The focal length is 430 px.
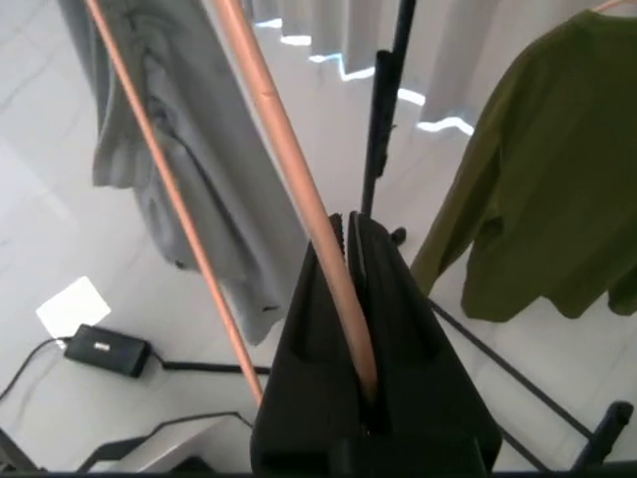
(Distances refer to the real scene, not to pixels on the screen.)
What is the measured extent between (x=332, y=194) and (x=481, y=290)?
2.552 feet

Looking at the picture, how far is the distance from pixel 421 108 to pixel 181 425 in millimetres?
1328

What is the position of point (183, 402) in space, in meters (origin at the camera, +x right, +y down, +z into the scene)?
(-0.348, 0.422, 1.088)

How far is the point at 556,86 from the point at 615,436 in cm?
102.9

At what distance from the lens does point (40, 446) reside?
1024 mm

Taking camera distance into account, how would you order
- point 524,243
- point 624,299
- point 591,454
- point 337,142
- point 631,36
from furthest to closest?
point 337,142
point 591,454
point 624,299
point 524,243
point 631,36

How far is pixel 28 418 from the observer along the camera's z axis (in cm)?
105.2

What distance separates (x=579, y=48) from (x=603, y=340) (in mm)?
1106

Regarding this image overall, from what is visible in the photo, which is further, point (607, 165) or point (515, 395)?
point (515, 395)

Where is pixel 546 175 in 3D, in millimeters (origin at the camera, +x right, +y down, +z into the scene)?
(248, -69, 468)

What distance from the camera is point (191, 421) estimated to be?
0.851m

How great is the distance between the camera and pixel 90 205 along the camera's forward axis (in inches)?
54.50

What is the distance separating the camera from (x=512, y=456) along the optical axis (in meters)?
1.047

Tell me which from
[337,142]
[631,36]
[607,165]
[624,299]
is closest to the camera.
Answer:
[631,36]

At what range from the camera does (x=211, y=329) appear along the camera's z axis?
3.898 feet

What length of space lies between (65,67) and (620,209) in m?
1.989

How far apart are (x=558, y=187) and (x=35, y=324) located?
1.304 metres

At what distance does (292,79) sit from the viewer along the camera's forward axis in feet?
5.584

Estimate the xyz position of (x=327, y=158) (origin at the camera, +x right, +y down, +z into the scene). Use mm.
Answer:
(29, -282, 1500)

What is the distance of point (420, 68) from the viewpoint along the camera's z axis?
1.528 meters

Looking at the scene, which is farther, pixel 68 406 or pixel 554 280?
pixel 68 406

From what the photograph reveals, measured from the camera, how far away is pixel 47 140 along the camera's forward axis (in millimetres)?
1522

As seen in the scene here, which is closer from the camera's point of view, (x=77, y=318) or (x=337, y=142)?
(x=77, y=318)
